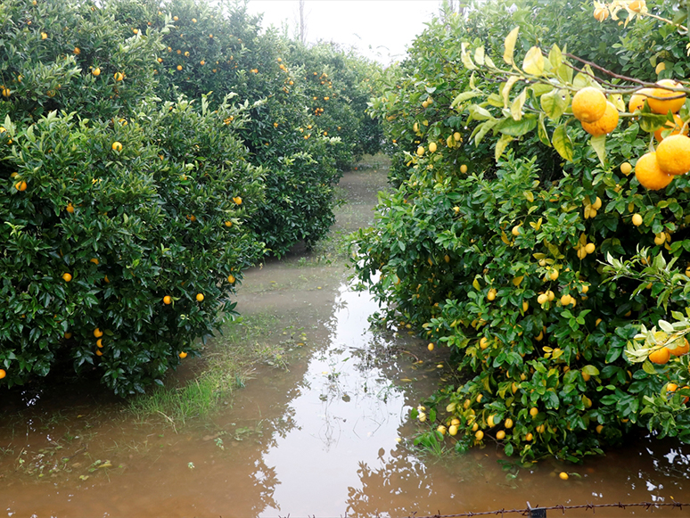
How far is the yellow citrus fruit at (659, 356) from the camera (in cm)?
167.6
